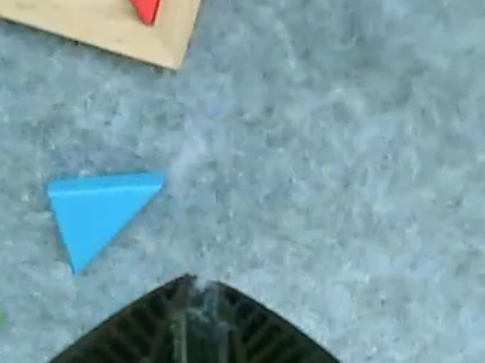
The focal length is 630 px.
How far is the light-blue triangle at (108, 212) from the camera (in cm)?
19.6
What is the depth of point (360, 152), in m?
0.183
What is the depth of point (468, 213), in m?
0.192
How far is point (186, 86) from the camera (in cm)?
17.4
